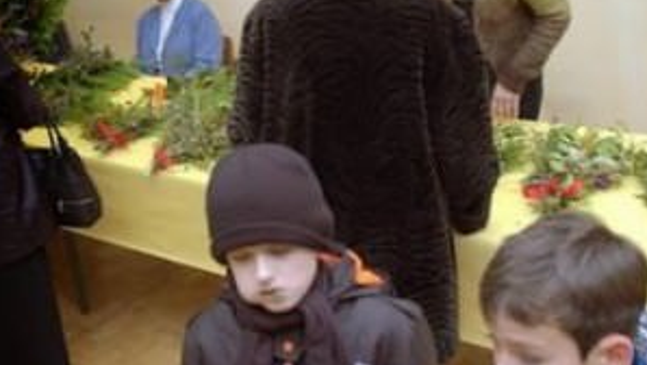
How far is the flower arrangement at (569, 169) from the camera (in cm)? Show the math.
Edges: (529, 169), (630, 169)
Physical span: about 24.5 cm
Apparent span = 630 - 529 = 101 px
Focal length: about 920 px
Depth = focal length * physical span / apparent span = 920 * 24.5 / 101 = 223.2 cm
